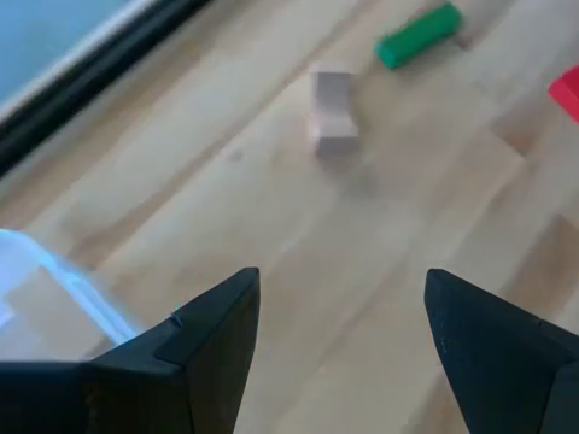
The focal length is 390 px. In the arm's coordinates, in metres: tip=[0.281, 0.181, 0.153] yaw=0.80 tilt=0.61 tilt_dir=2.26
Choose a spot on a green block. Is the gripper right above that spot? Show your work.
Green block: pixel (436, 24)
Where the gripper would land: (310, 310)
Offset right in the image: about 0.102 m
Offset up in the image: about 0.228 m
Image right, in the arm's axes = (cos(yaw), sin(yaw)) = (cos(0.80), sin(0.80)) = (0.697, 0.717)
Image up, in the arm's axes = (-sin(yaw), cos(yaw)) = (-0.717, 0.697)
Move = offset right * image right + offset up * image up = 0.102 * (0.697, 0.717) + 0.228 * (-0.717, 0.697) = (-0.092, 0.232) m
Goal = tip + move = (0.281, 0.181) + (-0.092, 0.232) = (0.189, 0.413) m
Length of the move = sqrt((-0.092)^2 + 0.232^2) = 0.250 m
Lined up (within 0.02 m)? 0.250 >= 0.02, so no
